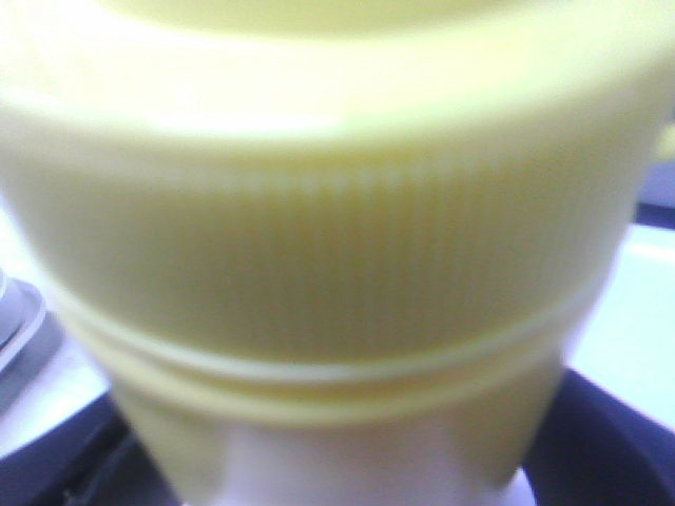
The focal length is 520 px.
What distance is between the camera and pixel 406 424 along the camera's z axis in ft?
0.419

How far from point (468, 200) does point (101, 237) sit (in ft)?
0.400

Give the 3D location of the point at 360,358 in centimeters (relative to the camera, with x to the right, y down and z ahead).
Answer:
(0.8, 3.5, 15.5)

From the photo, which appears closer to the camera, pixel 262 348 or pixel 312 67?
pixel 262 348

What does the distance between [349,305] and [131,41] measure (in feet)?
0.428

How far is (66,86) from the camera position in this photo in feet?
0.620

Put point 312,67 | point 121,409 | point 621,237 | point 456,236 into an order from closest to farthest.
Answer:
1. point 121,409
2. point 456,236
3. point 312,67
4. point 621,237

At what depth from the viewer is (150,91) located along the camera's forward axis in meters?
0.183

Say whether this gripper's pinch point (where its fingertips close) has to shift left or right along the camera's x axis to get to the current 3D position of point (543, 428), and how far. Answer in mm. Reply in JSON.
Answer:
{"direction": "right", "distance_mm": 35}

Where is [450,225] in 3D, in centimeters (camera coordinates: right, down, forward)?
(3.4, -0.5, 15.2)

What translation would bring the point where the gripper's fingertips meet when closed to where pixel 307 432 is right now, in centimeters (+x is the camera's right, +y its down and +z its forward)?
(-1.0, 1.5, 1.1)

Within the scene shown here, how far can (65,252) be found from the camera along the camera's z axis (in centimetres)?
19.8

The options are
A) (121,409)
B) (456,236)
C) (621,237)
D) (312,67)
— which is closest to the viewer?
(121,409)

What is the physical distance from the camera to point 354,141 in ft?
0.513

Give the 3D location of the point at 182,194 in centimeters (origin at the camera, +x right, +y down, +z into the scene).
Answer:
(-4.7, -1.4, 16.2)

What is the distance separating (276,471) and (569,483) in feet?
0.189

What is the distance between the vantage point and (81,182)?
0.175 m

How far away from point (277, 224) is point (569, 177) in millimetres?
90

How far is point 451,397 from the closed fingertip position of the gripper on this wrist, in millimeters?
37

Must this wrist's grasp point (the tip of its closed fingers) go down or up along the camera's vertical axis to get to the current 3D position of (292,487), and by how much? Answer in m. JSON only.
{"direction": "down", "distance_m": 0.017}

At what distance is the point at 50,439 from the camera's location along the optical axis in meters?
0.080

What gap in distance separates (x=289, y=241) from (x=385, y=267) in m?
0.029

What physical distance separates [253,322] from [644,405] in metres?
0.145

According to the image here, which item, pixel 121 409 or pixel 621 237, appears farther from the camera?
pixel 621 237

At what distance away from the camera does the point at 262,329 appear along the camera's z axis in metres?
0.158

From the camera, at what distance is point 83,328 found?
20.7 cm
